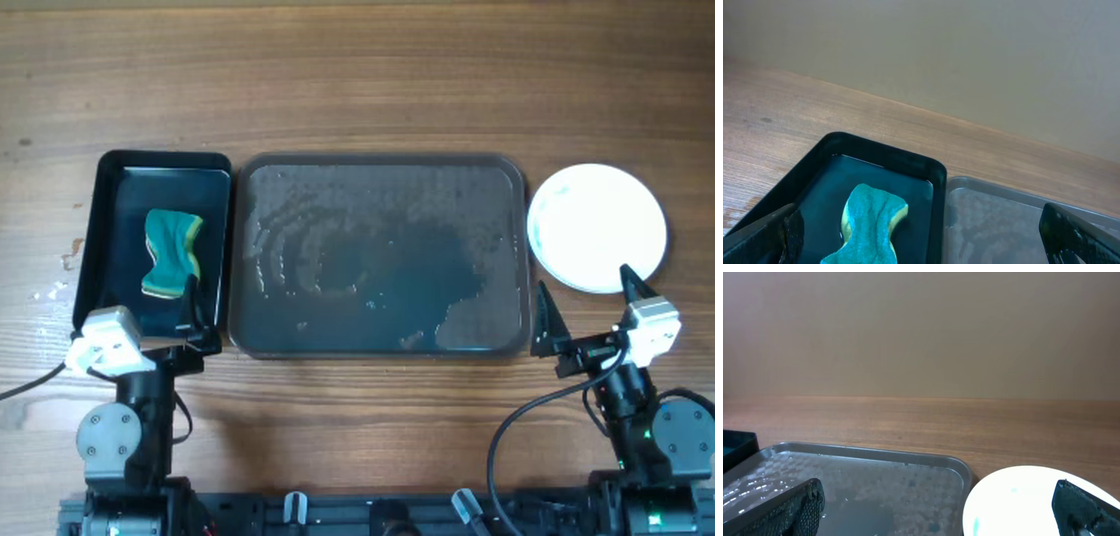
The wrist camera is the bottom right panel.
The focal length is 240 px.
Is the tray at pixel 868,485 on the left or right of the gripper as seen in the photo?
left
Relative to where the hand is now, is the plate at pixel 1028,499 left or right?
right
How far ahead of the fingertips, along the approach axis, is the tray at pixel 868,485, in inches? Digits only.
8.0
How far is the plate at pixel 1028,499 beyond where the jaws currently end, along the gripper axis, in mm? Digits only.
159
